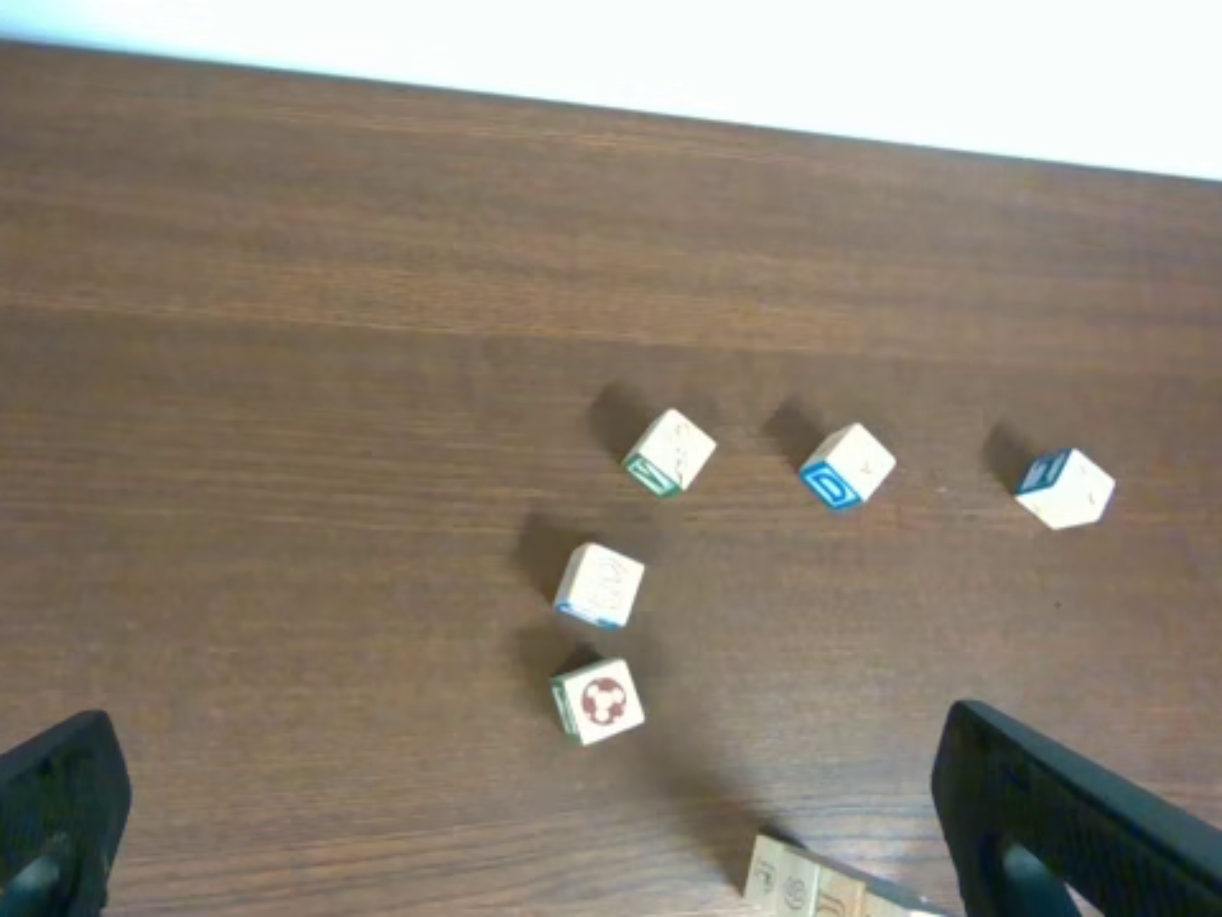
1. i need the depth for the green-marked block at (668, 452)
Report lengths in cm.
40.9cm.
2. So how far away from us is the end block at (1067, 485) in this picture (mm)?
452mm.
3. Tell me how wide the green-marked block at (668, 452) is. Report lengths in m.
0.034m.
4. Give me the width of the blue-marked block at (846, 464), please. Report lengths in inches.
1.7in.
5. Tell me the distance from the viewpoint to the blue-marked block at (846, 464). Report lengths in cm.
42.7cm.
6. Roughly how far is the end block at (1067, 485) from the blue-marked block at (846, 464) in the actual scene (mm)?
135mm.
